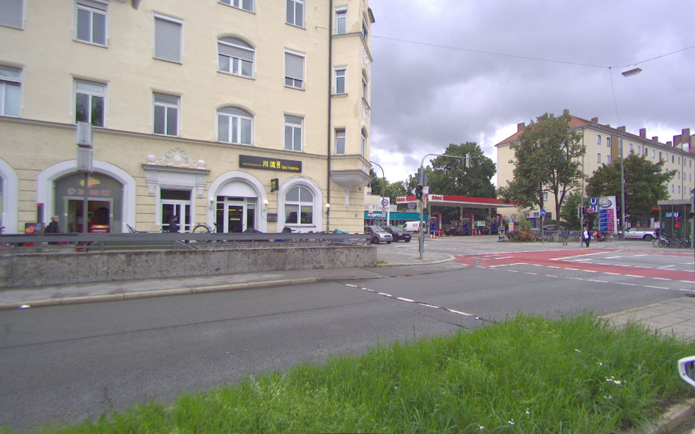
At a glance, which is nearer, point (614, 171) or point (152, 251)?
point (152, 251)

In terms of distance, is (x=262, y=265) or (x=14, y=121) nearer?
(x=262, y=265)

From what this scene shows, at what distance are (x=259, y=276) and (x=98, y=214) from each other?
18.1m

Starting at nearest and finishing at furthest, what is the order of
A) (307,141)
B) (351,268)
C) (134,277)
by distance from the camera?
(134,277), (351,268), (307,141)

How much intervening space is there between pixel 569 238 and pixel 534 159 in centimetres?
981

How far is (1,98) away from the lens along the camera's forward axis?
1432cm

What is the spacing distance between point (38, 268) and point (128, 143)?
31.5 ft

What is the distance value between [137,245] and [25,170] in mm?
9230

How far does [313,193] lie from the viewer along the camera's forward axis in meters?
21.1

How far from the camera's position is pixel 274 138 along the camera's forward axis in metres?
19.7

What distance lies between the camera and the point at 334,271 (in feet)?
36.5

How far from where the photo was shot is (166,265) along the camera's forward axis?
31.3 ft

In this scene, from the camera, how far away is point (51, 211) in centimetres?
1505

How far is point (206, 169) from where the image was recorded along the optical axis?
1780cm

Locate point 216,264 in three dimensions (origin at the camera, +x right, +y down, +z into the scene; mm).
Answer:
(-3827, 1242, 10211)

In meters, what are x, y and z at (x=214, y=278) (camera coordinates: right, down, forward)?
(-3.60, 1.50, 9.47)

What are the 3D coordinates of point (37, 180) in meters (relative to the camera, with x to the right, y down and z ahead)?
(-12.80, -1.55, 14.57)

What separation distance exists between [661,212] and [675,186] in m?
58.9

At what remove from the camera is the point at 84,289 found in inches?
308

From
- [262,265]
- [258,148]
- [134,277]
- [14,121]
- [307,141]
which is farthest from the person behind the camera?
[307,141]

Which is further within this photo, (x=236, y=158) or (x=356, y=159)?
(x=356, y=159)

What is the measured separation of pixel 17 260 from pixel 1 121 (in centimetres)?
980

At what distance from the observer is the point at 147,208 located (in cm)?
1658
